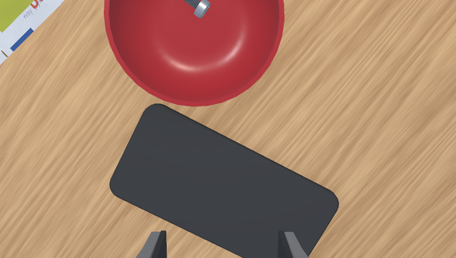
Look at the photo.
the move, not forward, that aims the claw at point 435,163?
Correction is 14.9 cm to the right and 0.4 cm up.
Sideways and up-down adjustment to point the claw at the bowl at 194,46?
1.8 cm to the left and 8.5 cm up in the tool frame.
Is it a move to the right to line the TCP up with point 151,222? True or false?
False.
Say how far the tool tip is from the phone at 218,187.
I estimate 9.9 cm.
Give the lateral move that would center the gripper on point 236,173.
Maybe 0.9 cm to the right.
